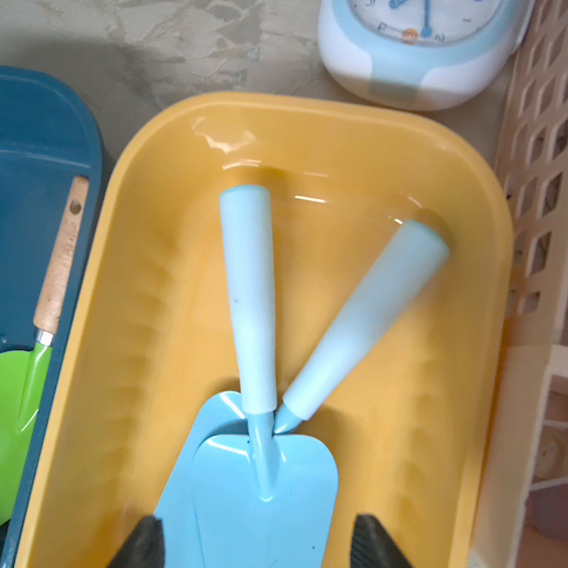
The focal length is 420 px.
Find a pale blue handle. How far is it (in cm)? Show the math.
Position in the image: (414, 255)
Edges: (283, 432), (432, 231)
Size in the image = sqrt((432 - 283)^2 + (432 - 231)^2) = 250 px
True size ≈ 11.3 cm
Depth = focal length * true size / size in the image = 420 * 11.3 / 250 = 19.0 cm
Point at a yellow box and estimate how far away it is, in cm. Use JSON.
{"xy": [356, 169], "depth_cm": 20.5}
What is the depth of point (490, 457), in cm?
14.3
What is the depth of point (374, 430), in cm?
21.6
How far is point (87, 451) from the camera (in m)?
0.194
